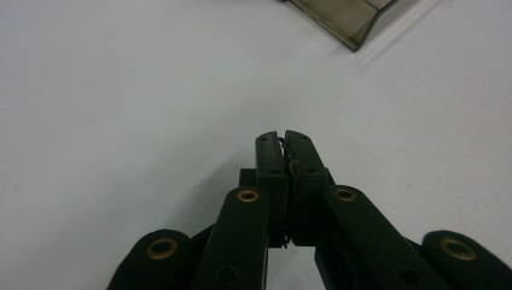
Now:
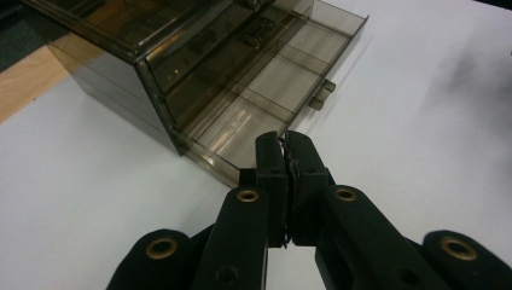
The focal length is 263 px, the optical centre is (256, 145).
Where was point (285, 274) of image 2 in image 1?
[396, 135]
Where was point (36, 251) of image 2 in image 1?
[116, 58]
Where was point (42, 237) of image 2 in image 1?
[123, 47]
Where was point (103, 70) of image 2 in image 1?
out of view
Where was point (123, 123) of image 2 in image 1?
out of view
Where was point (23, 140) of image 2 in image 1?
out of view
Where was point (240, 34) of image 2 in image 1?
out of view
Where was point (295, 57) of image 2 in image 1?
out of view
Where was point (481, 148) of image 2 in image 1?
out of view
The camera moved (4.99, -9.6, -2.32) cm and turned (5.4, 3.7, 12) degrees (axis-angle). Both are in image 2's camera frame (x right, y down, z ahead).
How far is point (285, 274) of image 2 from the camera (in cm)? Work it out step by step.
Match in image 1: (396, 135)
Lens distortion: small
With the camera's turn undone = (396, 135) rotated by (-5.4, -3.7, -12) degrees = (372, 133)
Disparity in y = 133 - 274 = -141 px
Pixels from centre = 133 - 145 = -12 px
Depth = (focal length · move down - pixels from centre · move ahead) / disparity = (263 · (-9.6) - (-12) · (-2.32)) / (-141) = (-2524.8 - 27.84) / (-141) = -2552.64 / (-141) = 18.1 cm
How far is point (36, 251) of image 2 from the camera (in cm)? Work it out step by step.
Match in image 1: (116, 58)
Lens distortion: small
With the camera's turn undone = (116, 58) rotated by (-5.4, -3.7, -12) degrees = (84, 115)
Disparity in y = 115 - 251 = -136 px
Pixels from centre = 115 - 145 = -30 px
Depth = (focal length · move down - pixels from centre · move ahead) / disparity = (263 · (-9.6) - (-30) · (-2.32)) / (-136) = (-2524.8 - 69.6) / (-136) = -2594.4 / (-136) = 19.1 cm
